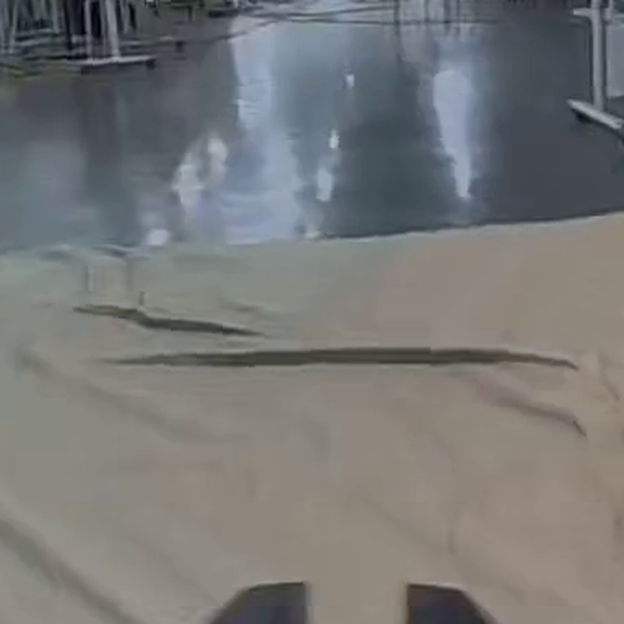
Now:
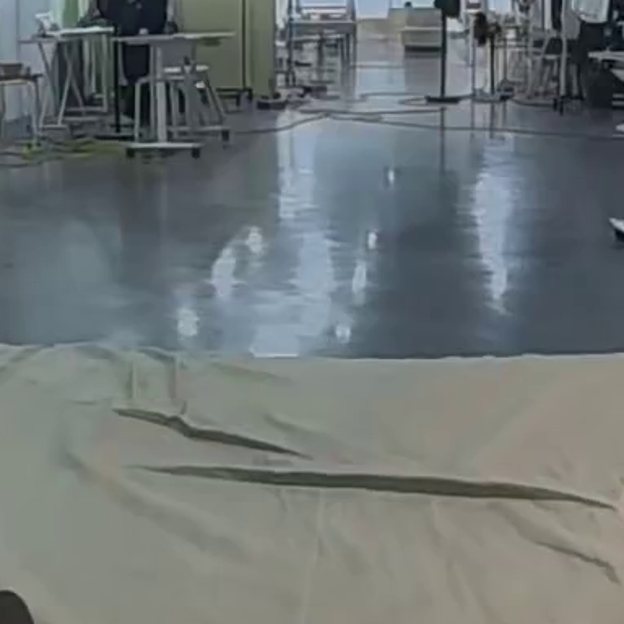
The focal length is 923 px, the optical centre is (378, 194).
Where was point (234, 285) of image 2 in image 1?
[198, 190]
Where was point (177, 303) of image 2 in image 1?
[142, 210]
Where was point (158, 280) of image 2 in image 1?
[121, 190]
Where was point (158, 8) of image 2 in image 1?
out of view
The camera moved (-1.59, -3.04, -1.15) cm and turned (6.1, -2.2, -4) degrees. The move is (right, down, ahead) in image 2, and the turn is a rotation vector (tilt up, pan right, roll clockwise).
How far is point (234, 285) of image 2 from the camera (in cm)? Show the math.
Same point in image 1: (198, 190)
Lens distortion: small
Without the rotation = (198, 190) rotated by (-6.1, 2.2, 4) degrees = (231, 277)
Disparity in y = 277 − 285 = -8 px, too small to triangulate
Depth ≈ 306.4 cm
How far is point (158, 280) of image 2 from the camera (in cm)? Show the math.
Same point in image 1: (121, 190)
Lens distortion: too large to triangulate
Depth ≈ 312.5 cm
